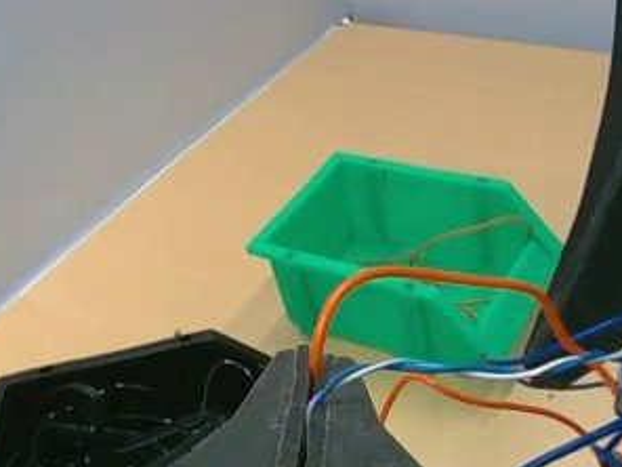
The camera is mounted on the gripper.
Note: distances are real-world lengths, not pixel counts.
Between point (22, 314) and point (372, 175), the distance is 31.2 cm.
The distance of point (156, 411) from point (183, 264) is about 19.1 cm.
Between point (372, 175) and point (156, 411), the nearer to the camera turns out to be point (156, 411).
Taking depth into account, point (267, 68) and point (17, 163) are 31.7 cm apart.
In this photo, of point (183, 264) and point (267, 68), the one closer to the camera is point (183, 264).
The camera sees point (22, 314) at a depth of 68.2 cm.
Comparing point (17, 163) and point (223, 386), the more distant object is point (17, 163).
